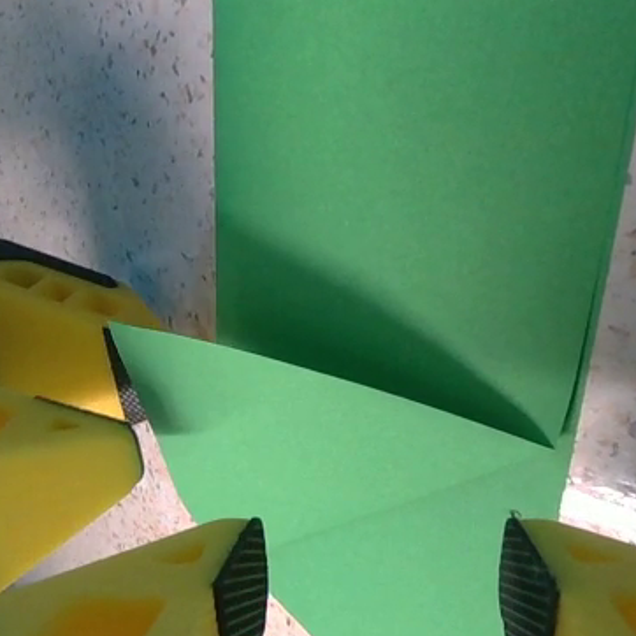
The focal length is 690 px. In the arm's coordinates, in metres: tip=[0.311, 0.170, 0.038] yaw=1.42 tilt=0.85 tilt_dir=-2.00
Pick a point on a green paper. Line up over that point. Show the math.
Green paper: pixel (383, 496)
Going straight down, the gripper lands at: (521, 473)
Error right in the image ≈ -0.033 m
Error up in the image ≈ -0.018 m
Image right, in the arm's axes = (cos(yaw), sin(yaw)) = (cos(1.42), sin(1.42)) = (0.150, 0.989)
Image up, in the arm's axes = (-sin(yaw), cos(yaw)) = (-0.989, 0.150)
Move = error right · image right + error up · image up = -0.033 · (0.150, 0.989) + (-0.018) · (-0.989, 0.150) = (0.013, -0.035) m
Goal = tip + move = (0.311, 0.170) + (0.013, -0.035) = (0.324, 0.135) m
Length of the move = √(0.013² + (-0.035)²) = 0.037 m
Lined up already (within 0.02 m)? 0.037 ≥ 0.02, so no
